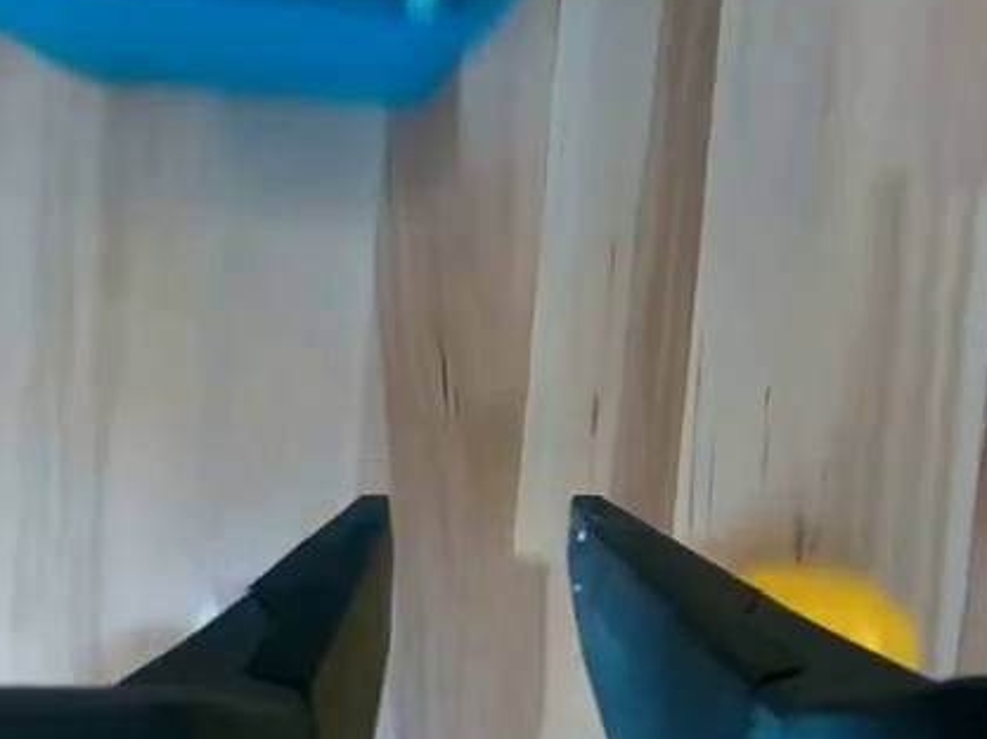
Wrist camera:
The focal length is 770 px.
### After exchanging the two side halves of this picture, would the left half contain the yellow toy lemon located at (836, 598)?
yes

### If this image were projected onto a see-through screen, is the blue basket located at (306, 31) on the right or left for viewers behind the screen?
right

